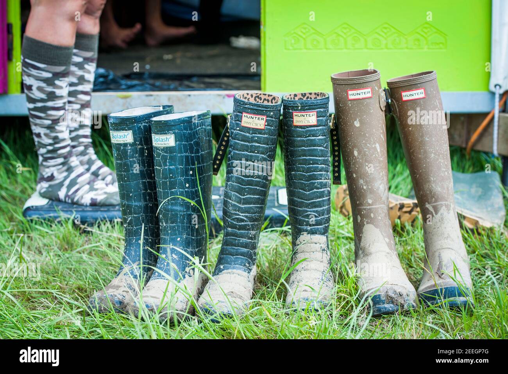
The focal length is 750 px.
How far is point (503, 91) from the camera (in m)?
1.97
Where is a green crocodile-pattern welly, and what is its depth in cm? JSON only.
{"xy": [308, 194], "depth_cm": 131.3}
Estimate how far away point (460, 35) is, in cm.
199.2
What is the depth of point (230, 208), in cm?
130.6
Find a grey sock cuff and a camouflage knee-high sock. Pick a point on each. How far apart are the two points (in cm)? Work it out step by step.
Grey sock cuff: at (46, 52), depth ≈ 166.2 cm
Camouflage knee-high sock: at (55, 128), depth ≈ 174.0 cm
Offset across the image ≈ 16.3 cm
Depth offset = 174.0 − 166.2 = 7.8 cm
Straight-line distance = √(offset across the image² + depth offset²) = √(16.3² + 7.8²) = 18.1 cm
